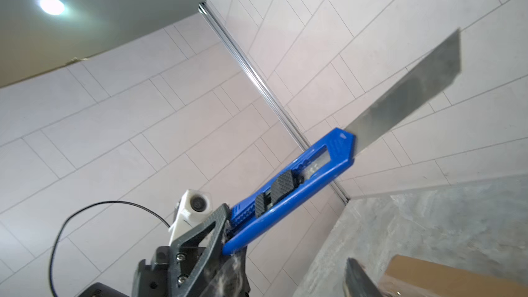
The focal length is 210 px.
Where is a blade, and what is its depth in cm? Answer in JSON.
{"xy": [433, 74], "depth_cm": 7.8}
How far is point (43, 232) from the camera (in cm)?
50.6
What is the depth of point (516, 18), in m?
0.359
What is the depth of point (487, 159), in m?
0.508
